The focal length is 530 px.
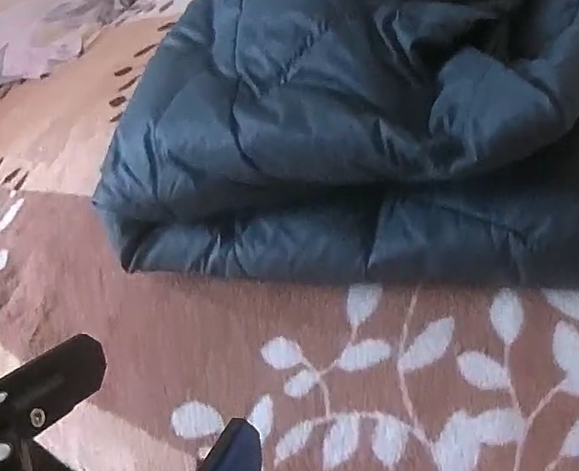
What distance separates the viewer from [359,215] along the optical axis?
0.241m

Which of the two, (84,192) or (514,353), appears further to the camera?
(84,192)

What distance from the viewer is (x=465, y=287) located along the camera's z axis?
23.8 cm

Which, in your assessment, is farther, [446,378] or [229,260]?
[229,260]

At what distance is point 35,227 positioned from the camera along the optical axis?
0.415 meters

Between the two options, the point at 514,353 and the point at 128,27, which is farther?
the point at 128,27

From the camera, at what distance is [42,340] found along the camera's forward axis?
330mm

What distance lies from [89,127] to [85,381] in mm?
407

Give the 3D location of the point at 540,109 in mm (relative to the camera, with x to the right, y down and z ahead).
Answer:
(79, -43, 154)

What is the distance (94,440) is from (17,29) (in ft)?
2.365

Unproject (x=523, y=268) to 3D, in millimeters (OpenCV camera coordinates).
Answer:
(95, 13, 201)

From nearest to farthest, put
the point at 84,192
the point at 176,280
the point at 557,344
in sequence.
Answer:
the point at 557,344, the point at 176,280, the point at 84,192

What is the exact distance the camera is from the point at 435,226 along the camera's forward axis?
0.712ft

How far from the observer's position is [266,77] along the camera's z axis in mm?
231

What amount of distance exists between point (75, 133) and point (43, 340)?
24.7cm

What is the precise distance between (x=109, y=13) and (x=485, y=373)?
78.3 cm

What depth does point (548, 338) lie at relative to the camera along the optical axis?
20.7cm

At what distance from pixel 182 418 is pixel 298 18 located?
19.8 centimetres

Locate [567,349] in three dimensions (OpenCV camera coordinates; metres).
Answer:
(0.118, 0.048, 0.200)

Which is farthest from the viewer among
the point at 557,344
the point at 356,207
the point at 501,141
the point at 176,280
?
the point at 176,280

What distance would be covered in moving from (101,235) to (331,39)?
0.761ft

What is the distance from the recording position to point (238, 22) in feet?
0.857

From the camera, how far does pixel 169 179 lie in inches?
9.79
